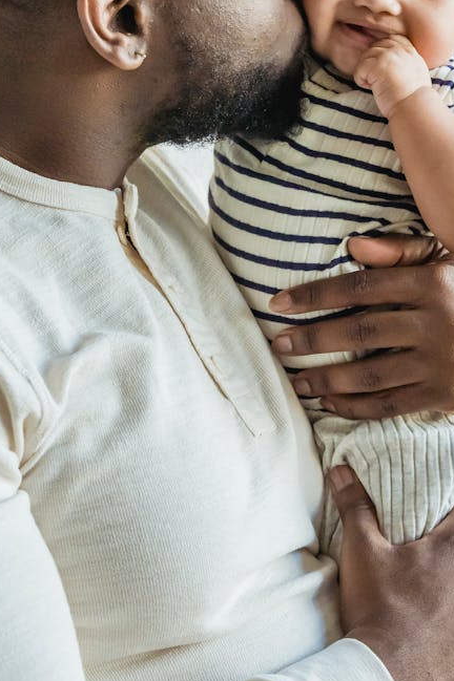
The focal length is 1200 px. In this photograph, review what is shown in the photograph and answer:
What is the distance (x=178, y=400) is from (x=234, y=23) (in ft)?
1.00

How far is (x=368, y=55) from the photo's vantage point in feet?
3.45

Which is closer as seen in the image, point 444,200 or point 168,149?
point 444,200

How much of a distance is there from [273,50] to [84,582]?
0.46 m

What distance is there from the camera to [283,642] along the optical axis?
99 cm

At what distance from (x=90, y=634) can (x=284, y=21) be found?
525mm

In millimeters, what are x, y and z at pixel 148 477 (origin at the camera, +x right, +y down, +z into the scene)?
(-57, 100, 887)

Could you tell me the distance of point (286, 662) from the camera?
3.22ft

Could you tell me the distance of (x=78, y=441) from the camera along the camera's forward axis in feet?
2.83

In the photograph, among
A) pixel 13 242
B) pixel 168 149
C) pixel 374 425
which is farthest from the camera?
pixel 168 149

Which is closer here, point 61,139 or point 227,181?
point 61,139

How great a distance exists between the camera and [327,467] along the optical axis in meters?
1.12

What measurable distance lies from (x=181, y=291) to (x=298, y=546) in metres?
0.24

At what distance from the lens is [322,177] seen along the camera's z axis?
109 cm

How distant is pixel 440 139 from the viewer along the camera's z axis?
100 cm

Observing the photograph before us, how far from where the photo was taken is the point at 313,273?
1095mm

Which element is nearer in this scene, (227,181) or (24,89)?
(24,89)

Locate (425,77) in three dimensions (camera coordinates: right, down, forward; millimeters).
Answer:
(173, -230, 1035)

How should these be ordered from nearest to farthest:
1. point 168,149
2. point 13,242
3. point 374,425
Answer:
1. point 13,242
2. point 374,425
3. point 168,149

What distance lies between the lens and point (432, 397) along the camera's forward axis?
1087 millimetres

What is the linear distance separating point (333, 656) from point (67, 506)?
0.24m

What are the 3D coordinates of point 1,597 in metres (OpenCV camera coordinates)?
(-0.14, 0.16, 0.76)

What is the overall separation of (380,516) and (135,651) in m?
0.27
